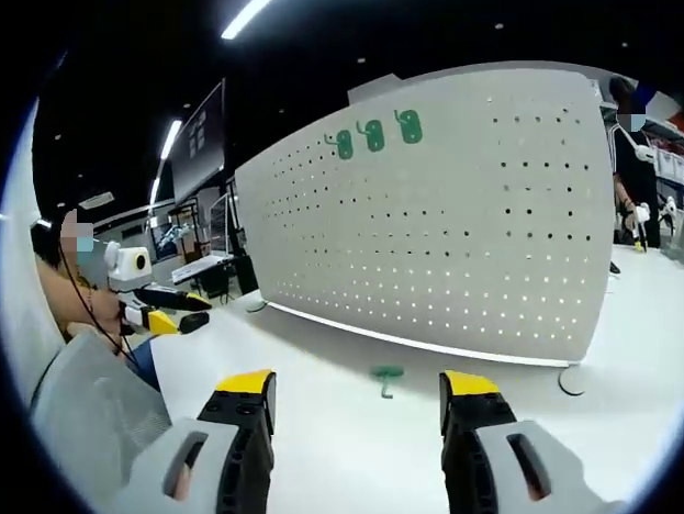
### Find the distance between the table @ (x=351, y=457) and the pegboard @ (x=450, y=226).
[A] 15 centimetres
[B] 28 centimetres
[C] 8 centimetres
B

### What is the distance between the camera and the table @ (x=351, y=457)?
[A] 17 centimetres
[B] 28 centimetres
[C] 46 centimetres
A

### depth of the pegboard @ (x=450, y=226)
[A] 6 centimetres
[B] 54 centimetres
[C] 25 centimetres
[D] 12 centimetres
C

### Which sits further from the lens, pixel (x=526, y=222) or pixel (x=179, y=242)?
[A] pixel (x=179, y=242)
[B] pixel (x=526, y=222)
A

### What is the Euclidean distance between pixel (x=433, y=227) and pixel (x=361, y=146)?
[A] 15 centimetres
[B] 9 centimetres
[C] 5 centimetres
A

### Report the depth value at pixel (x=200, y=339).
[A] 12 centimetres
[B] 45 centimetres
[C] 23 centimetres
B

